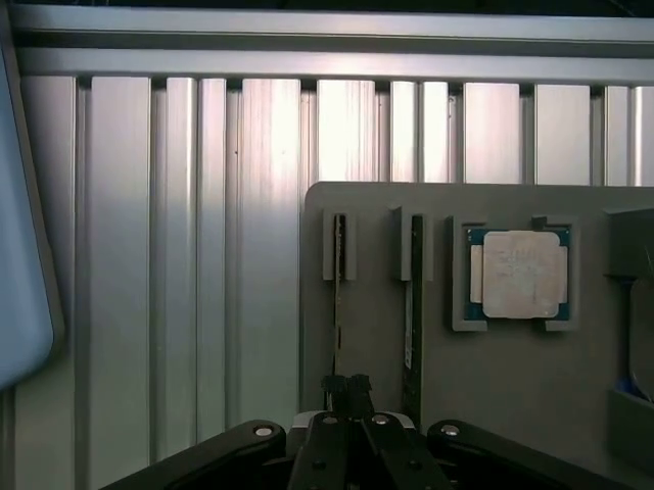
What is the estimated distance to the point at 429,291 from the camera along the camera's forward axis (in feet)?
0.683

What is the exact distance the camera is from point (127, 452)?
21.1 cm

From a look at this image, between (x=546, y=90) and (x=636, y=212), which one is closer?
(x=636, y=212)

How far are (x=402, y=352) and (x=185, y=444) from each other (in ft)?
0.411

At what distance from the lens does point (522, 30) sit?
0.219m

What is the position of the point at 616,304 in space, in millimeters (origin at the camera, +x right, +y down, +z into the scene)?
(154, 29, 211)

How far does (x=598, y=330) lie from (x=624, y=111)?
0.400 ft

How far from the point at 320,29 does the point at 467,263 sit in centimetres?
14.7

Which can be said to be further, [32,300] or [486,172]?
[486,172]

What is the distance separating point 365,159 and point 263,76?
7.2cm

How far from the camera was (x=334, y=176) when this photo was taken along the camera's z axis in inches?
8.52

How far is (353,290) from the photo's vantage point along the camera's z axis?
208 millimetres

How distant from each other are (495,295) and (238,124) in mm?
162

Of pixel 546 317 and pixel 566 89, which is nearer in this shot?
pixel 546 317

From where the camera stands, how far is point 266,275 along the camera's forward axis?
8.45 inches

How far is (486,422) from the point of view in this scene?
209 millimetres

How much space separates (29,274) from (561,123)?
0.915 feet

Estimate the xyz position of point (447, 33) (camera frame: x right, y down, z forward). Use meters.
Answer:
(0.066, -0.119, 0.218)

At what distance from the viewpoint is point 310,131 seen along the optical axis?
220mm

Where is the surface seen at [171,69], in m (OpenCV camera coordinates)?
(-0.083, -0.097, 0.215)

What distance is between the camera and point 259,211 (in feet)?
0.707
